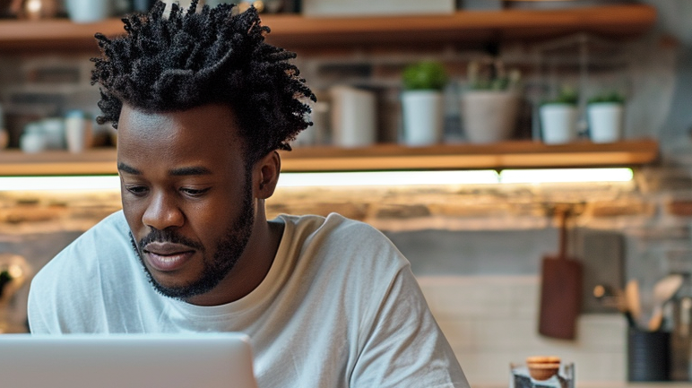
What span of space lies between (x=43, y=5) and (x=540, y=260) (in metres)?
1.63

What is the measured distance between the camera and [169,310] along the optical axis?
1756mm

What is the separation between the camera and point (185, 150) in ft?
5.29

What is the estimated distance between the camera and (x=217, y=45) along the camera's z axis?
1.68 metres

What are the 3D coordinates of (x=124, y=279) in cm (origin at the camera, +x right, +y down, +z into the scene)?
(-32, 12, 179)

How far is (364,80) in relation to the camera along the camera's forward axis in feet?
12.5

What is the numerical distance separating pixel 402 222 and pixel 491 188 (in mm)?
279

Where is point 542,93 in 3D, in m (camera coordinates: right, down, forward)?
(0.57, -0.29, 3.80)

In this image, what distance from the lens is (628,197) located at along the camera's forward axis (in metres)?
3.77

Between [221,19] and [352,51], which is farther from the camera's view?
[352,51]

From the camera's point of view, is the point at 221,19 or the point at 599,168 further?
the point at 599,168

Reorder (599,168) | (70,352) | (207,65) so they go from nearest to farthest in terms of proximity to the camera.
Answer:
1. (70,352)
2. (207,65)
3. (599,168)

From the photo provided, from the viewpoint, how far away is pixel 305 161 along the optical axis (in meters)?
3.55

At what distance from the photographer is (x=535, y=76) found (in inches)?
150

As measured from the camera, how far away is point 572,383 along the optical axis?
1259 millimetres

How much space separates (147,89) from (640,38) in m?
2.46

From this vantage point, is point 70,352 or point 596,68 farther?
point 596,68

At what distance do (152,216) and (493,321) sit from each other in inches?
88.5

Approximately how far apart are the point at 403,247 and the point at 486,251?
24 centimetres

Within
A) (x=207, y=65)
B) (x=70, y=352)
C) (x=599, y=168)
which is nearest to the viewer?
(x=70, y=352)

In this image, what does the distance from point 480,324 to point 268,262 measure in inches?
79.9

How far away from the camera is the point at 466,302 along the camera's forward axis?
3730mm

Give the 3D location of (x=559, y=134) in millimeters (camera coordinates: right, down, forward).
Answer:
(578, -160, 3517)
